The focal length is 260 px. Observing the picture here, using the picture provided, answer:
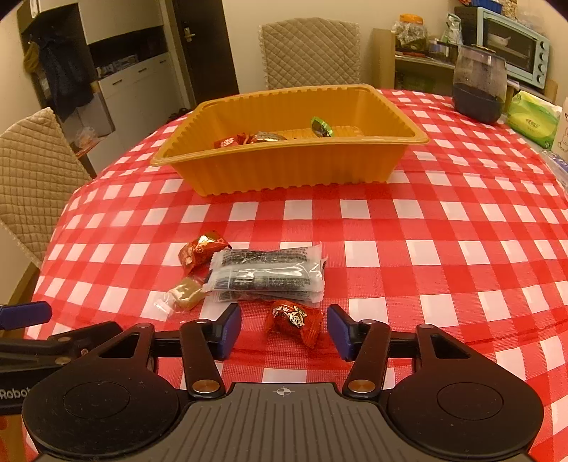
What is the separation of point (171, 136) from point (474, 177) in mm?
378

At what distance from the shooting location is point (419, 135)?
21.6cm

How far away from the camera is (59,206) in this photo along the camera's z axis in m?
0.667

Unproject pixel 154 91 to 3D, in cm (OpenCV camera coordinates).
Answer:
(-133.6, -159.7, 217.4)

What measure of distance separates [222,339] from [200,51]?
3389 millimetres

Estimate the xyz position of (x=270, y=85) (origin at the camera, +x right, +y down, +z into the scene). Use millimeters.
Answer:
(-58, -721, 1043)

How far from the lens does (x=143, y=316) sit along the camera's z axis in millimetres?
194

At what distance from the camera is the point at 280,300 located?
0.180 metres

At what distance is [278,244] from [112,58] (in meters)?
2.761

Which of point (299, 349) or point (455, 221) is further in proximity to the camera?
point (455, 221)

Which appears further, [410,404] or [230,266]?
[230,266]

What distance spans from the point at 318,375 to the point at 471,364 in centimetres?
11.0

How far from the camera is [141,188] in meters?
0.327

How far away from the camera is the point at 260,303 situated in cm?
19.2

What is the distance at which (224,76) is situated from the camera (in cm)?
261.0

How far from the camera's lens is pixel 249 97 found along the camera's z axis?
1.183 feet

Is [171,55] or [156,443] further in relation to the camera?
[171,55]

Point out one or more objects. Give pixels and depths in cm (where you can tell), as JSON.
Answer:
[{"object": "red wrapped sweet", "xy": [294, 320], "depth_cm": 16.5}, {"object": "red foil sweet", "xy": [200, 248], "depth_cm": 21.3}, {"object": "green tissue pack", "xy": [532, 119]}, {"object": "orange tray", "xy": [291, 170], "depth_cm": 25.8}, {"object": "dark glass jar", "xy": [479, 85]}]
